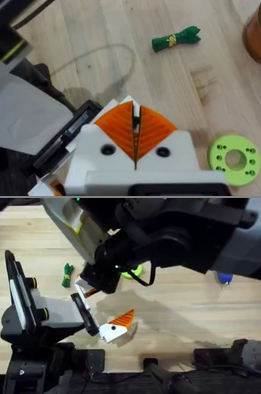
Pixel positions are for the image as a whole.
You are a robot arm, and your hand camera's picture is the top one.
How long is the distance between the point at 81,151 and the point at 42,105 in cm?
7.6

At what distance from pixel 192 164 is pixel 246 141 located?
0.304 meters

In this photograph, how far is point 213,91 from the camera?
0.402 m

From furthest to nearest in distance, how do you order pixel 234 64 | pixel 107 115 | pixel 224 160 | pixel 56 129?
pixel 234 64 → pixel 224 160 → pixel 56 129 → pixel 107 115

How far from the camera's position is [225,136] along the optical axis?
369 mm

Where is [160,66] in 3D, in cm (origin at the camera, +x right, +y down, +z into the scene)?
(6.4, -6.7, 41.8)

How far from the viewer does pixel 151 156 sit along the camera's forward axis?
125 millimetres

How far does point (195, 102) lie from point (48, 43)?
0.346 meters

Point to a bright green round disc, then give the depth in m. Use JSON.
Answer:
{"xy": [234, 159], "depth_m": 0.377}

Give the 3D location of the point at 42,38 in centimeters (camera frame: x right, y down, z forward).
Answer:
(-20.1, -13.6, 45.0)

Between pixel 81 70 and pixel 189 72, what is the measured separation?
9.04 inches

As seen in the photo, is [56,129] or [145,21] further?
[145,21]

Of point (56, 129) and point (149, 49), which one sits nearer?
point (56, 129)

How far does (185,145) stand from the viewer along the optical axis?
136 millimetres

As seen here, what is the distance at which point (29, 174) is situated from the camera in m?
0.212

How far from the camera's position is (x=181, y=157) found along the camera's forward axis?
0.410ft

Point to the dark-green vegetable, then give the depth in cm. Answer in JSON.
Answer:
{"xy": [177, 39], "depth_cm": 40.4}

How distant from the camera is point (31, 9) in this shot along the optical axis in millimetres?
462

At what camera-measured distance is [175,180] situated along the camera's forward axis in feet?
0.337
